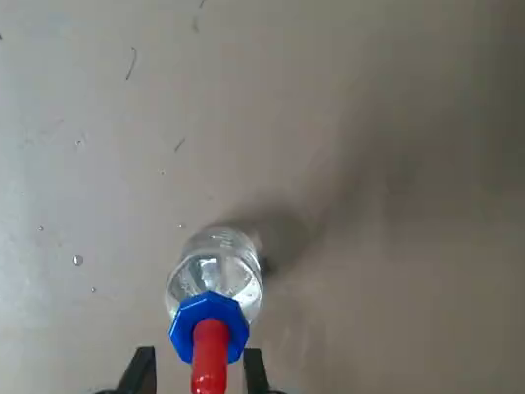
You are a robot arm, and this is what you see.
depth at the dropper bottle at (212, 295) (inches)	6.9
vertical error from the gripper's centerline to the dropper bottle at (212, 295), wrist view (inches; positive means up)	0.9
